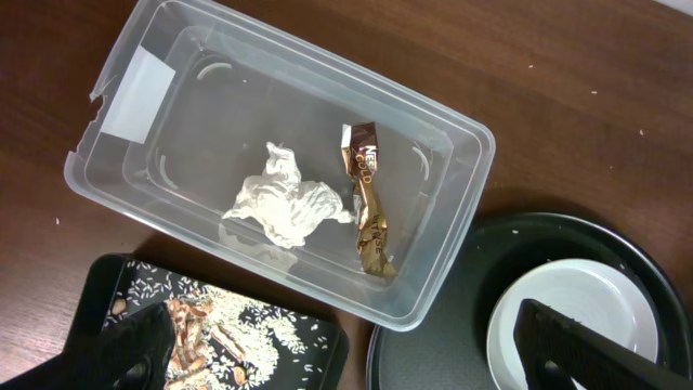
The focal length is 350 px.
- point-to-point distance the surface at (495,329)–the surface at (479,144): 21.9 centimetres.
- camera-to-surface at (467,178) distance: 30.9 centimetres.
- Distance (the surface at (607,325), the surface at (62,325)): 60.9 centimetres.
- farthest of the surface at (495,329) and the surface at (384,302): The surface at (495,329).
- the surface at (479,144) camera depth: 29.5 centimetres.
